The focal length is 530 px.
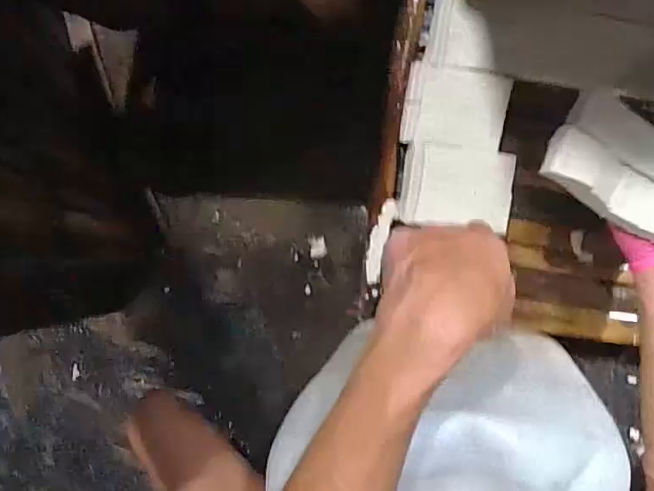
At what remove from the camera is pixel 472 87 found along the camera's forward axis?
0.586 metres

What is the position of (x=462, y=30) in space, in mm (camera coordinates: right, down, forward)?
(146, -259, 582)

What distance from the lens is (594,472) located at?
30.7 centimetres

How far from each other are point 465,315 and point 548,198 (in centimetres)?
37.9

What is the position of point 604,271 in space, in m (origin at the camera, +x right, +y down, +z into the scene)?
(0.332, 0.030, 0.573)

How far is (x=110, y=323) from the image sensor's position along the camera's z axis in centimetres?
82.4

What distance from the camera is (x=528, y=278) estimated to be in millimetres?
646

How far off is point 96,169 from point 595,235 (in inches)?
29.79

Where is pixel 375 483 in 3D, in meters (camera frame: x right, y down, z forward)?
(0.020, 0.128, 0.267)

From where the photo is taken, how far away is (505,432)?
30.9 centimetres

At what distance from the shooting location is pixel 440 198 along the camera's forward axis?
1.985 ft

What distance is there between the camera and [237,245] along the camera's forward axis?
0.760 metres

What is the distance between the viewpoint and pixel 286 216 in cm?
74.0

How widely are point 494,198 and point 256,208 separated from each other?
0.336 m

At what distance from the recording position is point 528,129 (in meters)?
0.581
